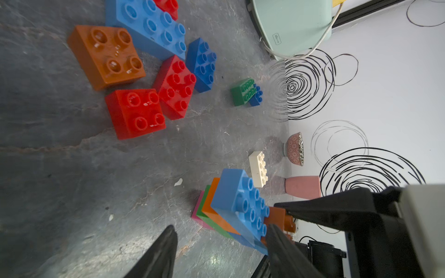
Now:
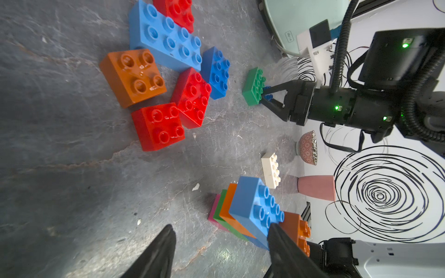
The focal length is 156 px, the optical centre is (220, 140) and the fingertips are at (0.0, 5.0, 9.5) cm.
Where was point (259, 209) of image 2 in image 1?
[242, 201]
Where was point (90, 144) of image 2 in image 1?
[53, 127]
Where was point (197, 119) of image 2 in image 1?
[179, 109]
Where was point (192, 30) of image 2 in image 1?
[176, 17]
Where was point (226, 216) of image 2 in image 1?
[208, 211]
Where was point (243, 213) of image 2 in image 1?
[225, 206]
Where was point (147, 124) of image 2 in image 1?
[122, 109]
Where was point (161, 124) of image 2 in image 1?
[138, 109]
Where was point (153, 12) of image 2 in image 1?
out of view
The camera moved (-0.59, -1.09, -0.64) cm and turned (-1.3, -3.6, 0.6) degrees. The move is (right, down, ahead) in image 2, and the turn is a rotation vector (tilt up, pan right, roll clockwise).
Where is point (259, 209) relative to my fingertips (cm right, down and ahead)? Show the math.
Same point in image 1: (242, 201)
Lens distortion: small, but non-square pixels can throw off triangulation
Depth by eye ≈ 11.8 cm
Right of the camera ≈ 3.0 cm
Down from the camera ≈ 4.9 cm
From the fingertips = (right, down, depth) - fingertips = (3.0, 4.9, 11.8) - (0.0, 5.0, 9.5) = (3.0, -0.1, 2.3) cm
Would the fingertips close on that exact spot? no
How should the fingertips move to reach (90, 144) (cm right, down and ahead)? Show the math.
Same point in image 1: (53, 127)
Lens distortion: small
Without the rotation = (53, 127) rotated by (1.3, 3.6, -0.6) degrees = (72, 126)
Shift in x = 72 - 90 = -18 px
Pixels from centre = 72 - 220 = -148 px
Depth = (focal length × move right - pixels from centre × move ahead) / shift = (156 × (-0.59) - (-148) × (-0.64)) / (-18) = (-92.04 - 94.72) / (-18) = -186.76 / (-18) = 10.4 cm
Right of the camera = (x - centre x) × depth / focal length = (90 - 220) × 10.4 / 156 = -8.7 cm
Down from the camera = (y - centre y) × depth / focal length = (144 - 140) × 10.4 / 156 = 0.3 cm
From the fingertips = (right, down, depth) - fingertips = (-8.7, 0.3, 10.4) - (0.0, 5.0, 9.5) = (-8.7, -4.7, 0.9) cm
Would the fingertips close on that exact spot? no
